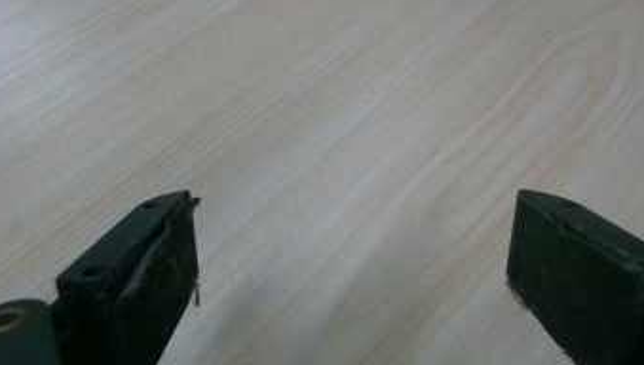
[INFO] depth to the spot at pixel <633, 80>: 16.9 cm
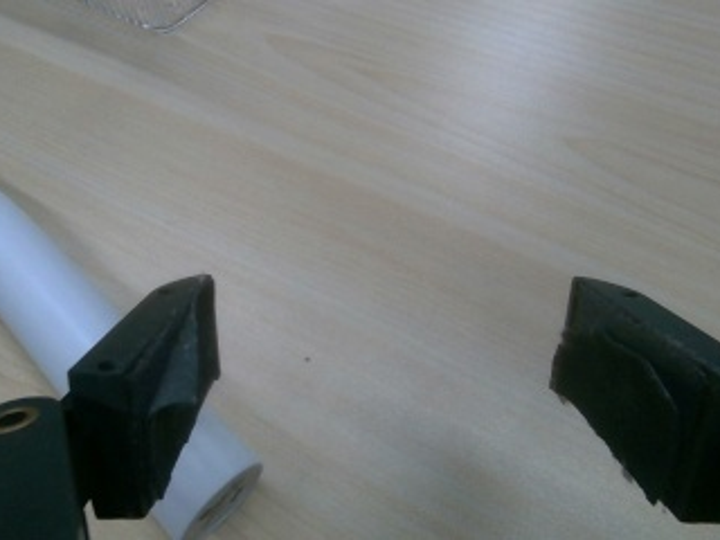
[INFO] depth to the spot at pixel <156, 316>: 7.5 cm
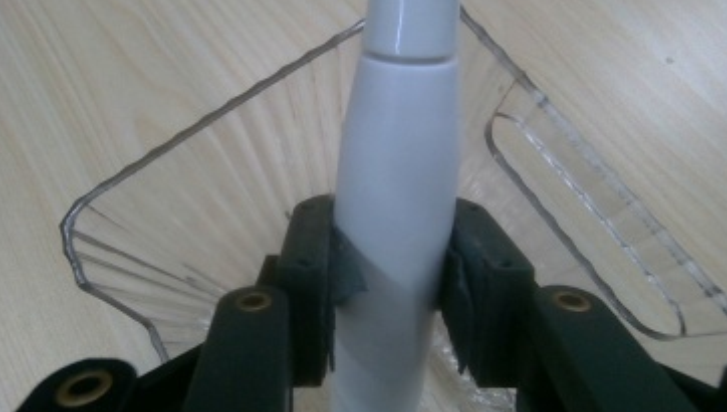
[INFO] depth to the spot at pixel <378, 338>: 9.3 cm
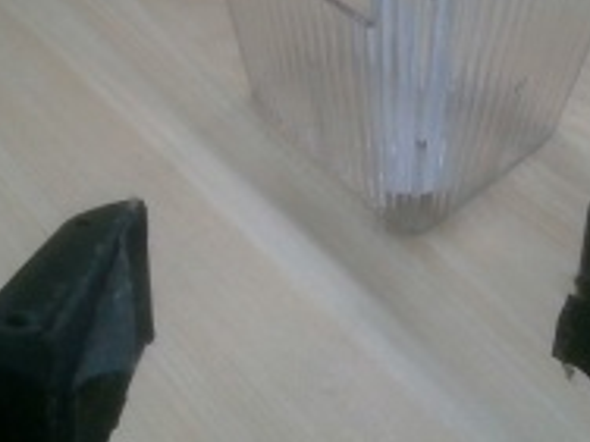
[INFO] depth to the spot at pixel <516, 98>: 20.8 cm
